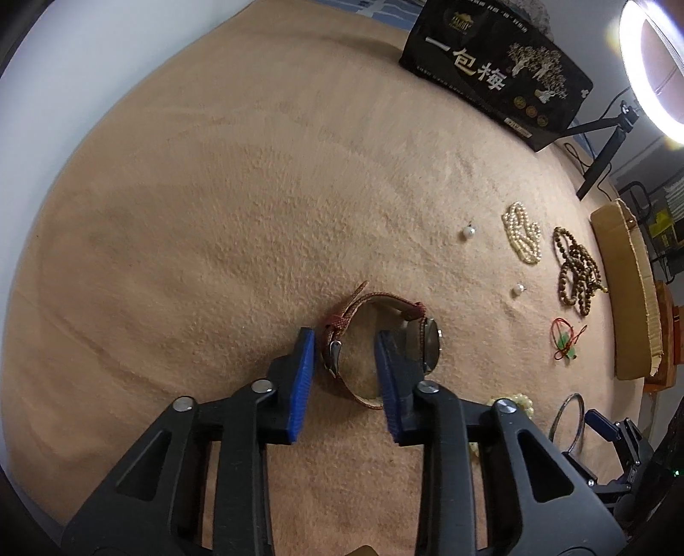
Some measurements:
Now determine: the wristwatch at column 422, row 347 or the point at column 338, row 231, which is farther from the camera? The point at column 338, row 231
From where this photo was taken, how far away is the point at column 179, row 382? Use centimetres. ~10.5 cm
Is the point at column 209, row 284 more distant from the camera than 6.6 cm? Yes
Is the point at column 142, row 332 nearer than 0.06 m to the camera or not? No
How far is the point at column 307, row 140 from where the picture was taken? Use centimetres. ~16.7 cm
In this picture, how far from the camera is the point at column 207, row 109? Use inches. ~6.2 in
